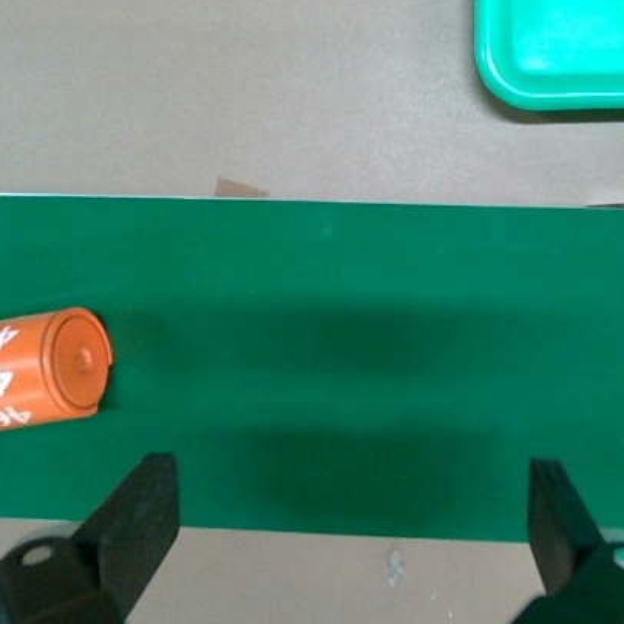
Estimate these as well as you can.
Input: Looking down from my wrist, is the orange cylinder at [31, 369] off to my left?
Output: Yes.
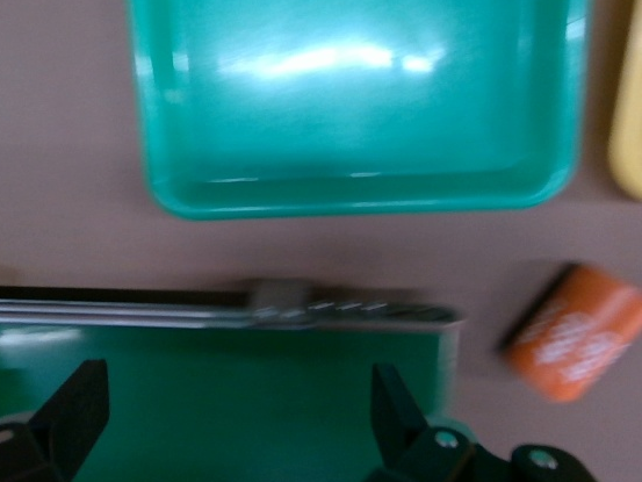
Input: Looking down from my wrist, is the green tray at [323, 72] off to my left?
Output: No.
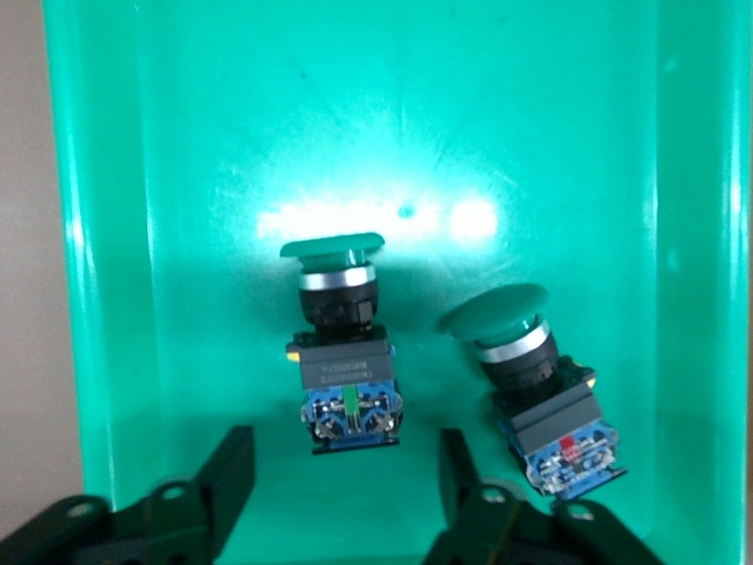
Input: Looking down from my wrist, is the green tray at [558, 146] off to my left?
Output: No.
